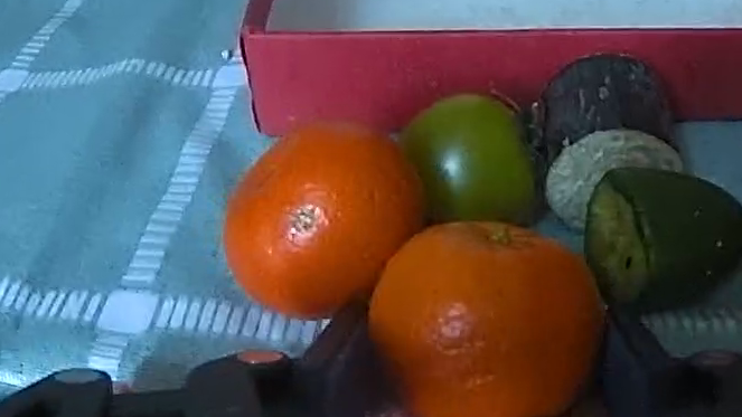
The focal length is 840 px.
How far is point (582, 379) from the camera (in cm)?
13.7
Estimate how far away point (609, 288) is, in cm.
17.4
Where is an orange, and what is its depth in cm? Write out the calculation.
Pixel: (486, 316)
Edges: (369, 327), (601, 327)
Size in the image = 601 - 369 = 232 px
True size: about 3.9 cm
Depth = focal length * true size / size in the image = 840 * 3.9 / 232 = 14.1 cm
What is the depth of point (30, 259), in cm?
18.7
